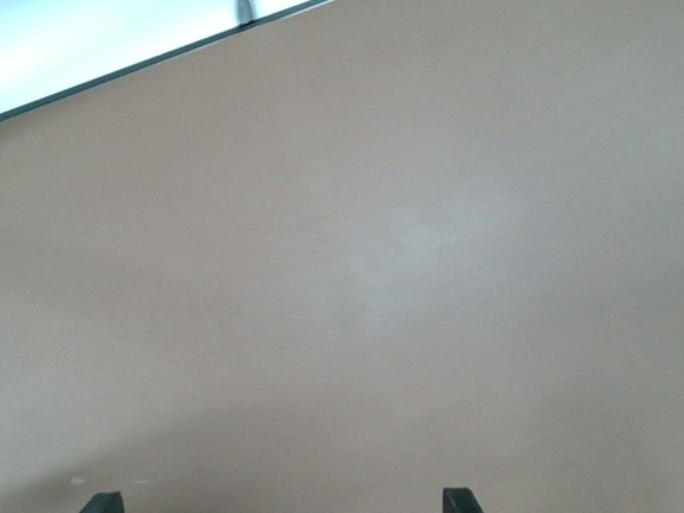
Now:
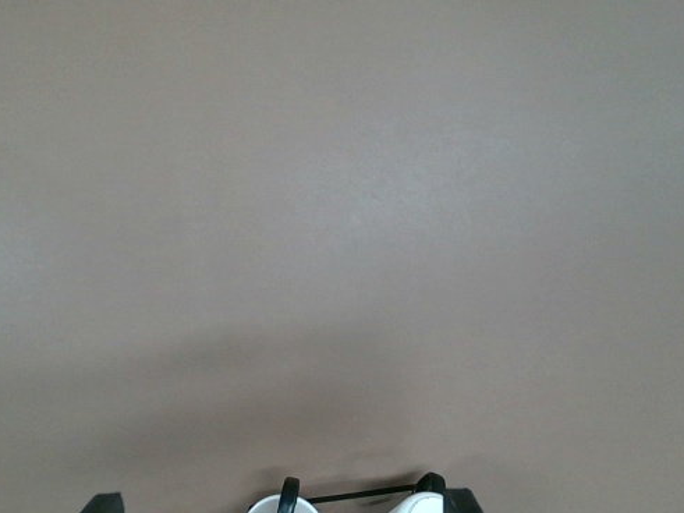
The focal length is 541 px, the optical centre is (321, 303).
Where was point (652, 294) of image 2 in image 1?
out of view
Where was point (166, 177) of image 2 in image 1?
[321, 266]
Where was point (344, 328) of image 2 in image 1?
[563, 387]
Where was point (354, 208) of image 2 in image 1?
[538, 251]
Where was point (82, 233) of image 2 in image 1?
[237, 352]
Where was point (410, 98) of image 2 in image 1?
[565, 121]
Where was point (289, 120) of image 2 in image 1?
[443, 173]
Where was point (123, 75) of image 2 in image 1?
[249, 167]
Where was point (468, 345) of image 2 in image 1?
out of view
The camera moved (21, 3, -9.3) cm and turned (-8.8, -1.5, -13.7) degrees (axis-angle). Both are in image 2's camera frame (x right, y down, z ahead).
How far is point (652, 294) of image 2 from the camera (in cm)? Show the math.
In image 1: out of view, so can't triangulate
Depth: about 62.0 cm
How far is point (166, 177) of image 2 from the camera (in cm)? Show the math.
In image 1: (321, 266)
Lens distortion: small
Corrected for the turn = (321, 266) rotated by (8.8, 1.5, 13.7) degrees = (354, 185)
Disparity in x = 354 - 166 = 188 px
Pixels from centre = 354 - 321 = 33 px
Depth = (focal length * move right - pixels from centre * move ahead) / disparity = (541 * 21 - 33 * (-9.3)) / 188 = (11361 - (-306.9)) / 188 = 11667.9 / 188 = 62.1 cm
